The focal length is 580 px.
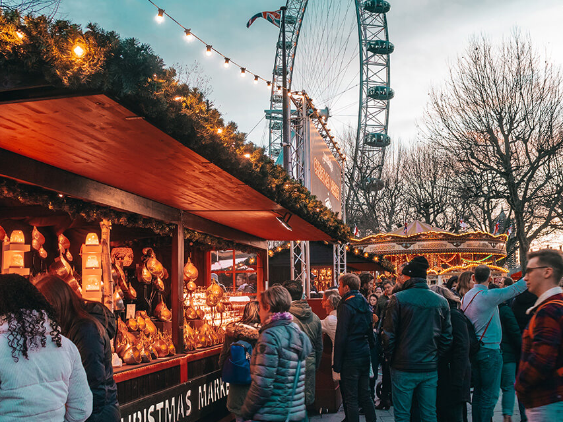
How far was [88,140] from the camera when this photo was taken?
4031mm

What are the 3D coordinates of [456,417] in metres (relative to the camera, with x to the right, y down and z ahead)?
(1.66, 1.95, 5.46)

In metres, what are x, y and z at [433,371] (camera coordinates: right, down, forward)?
(1.32, 1.40, 5.01)

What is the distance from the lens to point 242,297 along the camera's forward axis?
10894 mm

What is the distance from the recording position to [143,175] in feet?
17.4

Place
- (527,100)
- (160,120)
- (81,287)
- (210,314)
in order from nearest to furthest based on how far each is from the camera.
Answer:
(160,120)
(81,287)
(210,314)
(527,100)

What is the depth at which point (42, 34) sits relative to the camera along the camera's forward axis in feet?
9.35

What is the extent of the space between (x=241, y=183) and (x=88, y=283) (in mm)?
2234

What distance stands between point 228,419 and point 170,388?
5.45 ft

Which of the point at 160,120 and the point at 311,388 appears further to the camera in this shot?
the point at 311,388

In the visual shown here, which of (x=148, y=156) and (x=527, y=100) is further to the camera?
(x=527, y=100)

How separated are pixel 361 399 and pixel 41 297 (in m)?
4.09

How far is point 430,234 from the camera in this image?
19953 millimetres

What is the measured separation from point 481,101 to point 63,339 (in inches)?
826

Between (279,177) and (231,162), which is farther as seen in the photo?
(279,177)

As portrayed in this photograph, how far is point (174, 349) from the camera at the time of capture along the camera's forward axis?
22.8 ft

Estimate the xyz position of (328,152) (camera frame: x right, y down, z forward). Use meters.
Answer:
(1.11, -1.38, 13.69)

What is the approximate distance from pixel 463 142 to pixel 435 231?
4.52 metres

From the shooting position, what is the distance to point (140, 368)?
585 centimetres

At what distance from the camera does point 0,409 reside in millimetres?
2443

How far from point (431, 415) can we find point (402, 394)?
0.95ft

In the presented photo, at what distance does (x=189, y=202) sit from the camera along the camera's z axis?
6.92m

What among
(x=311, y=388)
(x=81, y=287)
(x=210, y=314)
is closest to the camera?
(x=311, y=388)
